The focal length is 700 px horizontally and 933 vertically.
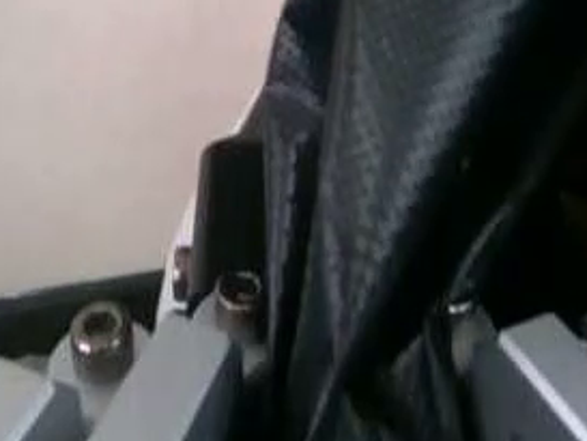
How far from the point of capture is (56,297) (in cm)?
51.6

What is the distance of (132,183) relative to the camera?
0.485m

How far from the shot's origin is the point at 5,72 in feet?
1.315

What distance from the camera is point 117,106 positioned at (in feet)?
1.457

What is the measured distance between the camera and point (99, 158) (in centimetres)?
46.2

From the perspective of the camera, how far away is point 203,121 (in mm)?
476

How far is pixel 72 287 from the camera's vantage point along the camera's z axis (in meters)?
0.520

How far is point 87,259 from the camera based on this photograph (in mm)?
511
